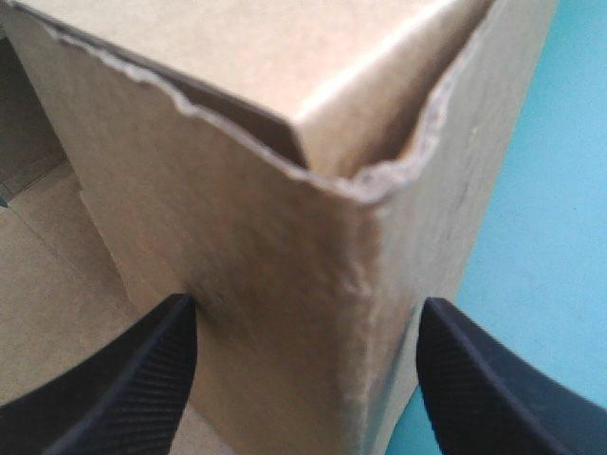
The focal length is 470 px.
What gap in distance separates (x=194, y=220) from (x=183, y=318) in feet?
0.092

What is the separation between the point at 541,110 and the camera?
0.291m

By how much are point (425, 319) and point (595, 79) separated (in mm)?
258

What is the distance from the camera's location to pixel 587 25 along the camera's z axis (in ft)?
1.048

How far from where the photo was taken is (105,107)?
0.093 metres

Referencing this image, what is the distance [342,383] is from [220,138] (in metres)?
0.054

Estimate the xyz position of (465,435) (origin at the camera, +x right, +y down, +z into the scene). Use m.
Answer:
(0.032, 0.045, 0.093)

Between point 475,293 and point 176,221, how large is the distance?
0.185 metres

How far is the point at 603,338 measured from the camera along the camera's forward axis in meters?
0.216

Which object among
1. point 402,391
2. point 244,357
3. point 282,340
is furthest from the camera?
point 402,391

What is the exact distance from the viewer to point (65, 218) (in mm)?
304

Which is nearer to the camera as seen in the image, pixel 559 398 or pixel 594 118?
pixel 559 398

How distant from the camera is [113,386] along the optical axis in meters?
0.077

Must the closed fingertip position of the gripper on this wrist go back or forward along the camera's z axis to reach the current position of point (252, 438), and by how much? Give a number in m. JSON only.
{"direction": "forward", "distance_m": 0.046}

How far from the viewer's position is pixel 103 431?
0.070 meters

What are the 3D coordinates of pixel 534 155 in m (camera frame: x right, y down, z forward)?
(0.135, -0.029, 0.275)

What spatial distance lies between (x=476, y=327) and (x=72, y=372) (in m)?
0.080

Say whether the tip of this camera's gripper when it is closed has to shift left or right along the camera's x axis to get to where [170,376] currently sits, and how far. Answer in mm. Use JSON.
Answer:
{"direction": "left", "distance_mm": 30}

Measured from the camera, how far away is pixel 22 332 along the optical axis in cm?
27.1

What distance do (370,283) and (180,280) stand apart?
0.066 metres

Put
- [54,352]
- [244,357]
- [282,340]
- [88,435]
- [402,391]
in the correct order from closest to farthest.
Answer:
1. [88,435]
2. [282,340]
3. [244,357]
4. [402,391]
5. [54,352]

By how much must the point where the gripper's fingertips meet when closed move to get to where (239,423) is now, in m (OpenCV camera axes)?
(-0.024, 0.046, 0.047)

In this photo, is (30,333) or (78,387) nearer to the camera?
(78,387)

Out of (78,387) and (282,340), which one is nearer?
(78,387)

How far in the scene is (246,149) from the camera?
0.067 meters

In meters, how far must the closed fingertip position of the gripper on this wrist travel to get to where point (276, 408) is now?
0.025

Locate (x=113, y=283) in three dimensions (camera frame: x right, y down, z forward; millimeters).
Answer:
(-111, 46, 276)
